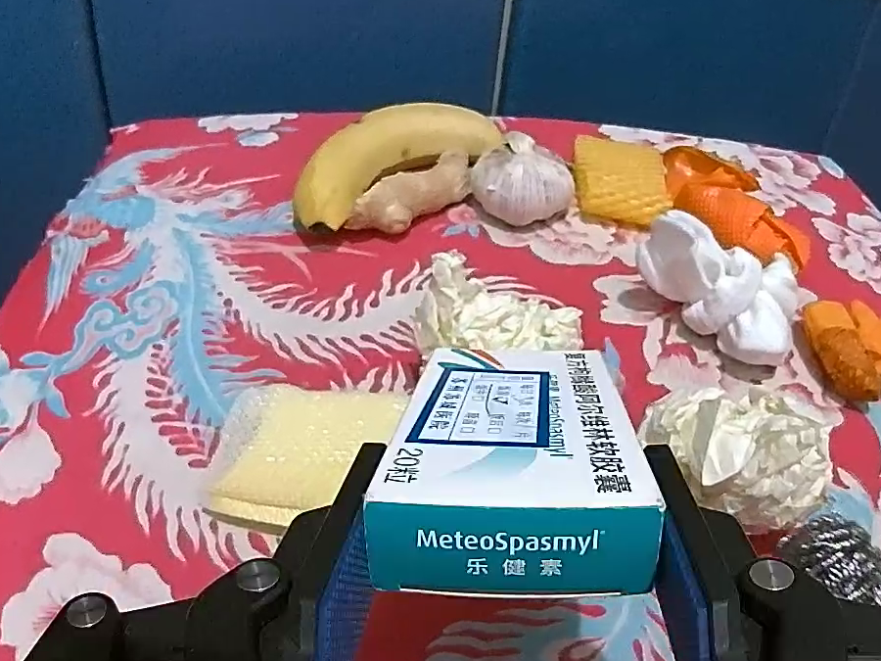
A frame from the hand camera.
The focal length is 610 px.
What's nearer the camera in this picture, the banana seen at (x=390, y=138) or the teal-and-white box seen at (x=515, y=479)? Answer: teal-and-white box
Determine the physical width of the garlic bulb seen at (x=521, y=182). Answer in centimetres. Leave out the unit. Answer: 5
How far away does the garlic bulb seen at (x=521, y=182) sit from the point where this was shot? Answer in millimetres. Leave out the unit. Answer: 303
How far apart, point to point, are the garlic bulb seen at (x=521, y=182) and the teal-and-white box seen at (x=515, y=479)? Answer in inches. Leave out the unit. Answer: 9
